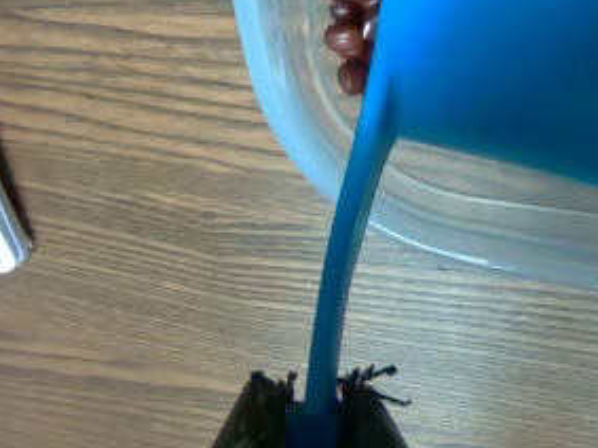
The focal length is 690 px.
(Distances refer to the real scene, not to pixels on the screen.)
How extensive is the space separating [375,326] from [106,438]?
0.190m

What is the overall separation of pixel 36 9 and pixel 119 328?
0.144 metres

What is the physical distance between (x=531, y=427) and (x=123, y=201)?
0.556ft

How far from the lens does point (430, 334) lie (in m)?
0.240

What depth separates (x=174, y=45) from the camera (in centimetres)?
21.0

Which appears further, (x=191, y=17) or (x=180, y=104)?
(x=180, y=104)

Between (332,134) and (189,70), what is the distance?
0.342ft

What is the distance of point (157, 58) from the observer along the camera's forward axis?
215 millimetres

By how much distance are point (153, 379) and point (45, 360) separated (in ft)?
0.210

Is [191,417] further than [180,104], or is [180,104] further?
[191,417]

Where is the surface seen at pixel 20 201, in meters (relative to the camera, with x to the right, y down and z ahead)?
(-0.113, -0.009, 0.283)

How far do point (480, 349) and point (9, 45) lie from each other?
19.2 centimetres

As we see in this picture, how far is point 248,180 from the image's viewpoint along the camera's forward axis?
0.231 metres

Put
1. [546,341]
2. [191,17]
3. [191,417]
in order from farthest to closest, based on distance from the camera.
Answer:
1. [191,417]
2. [546,341]
3. [191,17]

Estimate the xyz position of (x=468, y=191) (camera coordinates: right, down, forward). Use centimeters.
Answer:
(5.0, -1.0, 20.1)

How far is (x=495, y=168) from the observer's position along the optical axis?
19.3 cm

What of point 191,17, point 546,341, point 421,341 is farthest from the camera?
point 421,341

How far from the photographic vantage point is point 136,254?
0.274 meters

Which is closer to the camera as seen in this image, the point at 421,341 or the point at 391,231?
the point at 391,231

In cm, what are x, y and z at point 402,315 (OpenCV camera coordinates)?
(3.6, 3.1, 23.9)

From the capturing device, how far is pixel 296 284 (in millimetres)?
250

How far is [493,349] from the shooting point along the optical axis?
0.233 metres

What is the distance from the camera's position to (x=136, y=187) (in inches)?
9.95
